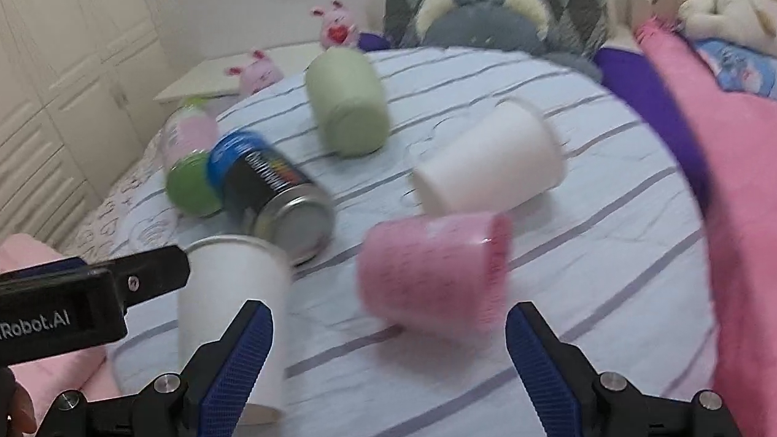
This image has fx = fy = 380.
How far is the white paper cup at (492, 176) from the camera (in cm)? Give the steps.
True span ≈ 5.6 cm
Edge pixels: (463, 133), (513, 207)
Span in the image = sqrt((513 - 463)^2 + (207 - 133)^2) = 89 px
Distance = focal length * true span / span in the image = 380 * 5.6 / 89 = 23.9 cm
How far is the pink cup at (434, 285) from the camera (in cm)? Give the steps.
True span ≈ 5.6 cm
Edge pixels: (434, 217), (434, 333)
Span in the image = 333 - 217 = 116 px
Distance = focal length * true span / span in the image = 380 * 5.6 / 116 = 18.3 cm
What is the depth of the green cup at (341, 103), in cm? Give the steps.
True span ≈ 6.6 cm
Edge pixels: (313, 111), (384, 91)
Span in the image = sqrt((384 - 313)^2 + (111 - 91)^2) = 74 px
Distance = focal length * true span / span in the image = 380 * 6.6 / 74 = 33.9 cm
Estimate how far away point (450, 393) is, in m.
0.17
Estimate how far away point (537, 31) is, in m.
0.82
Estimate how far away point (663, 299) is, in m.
0.18
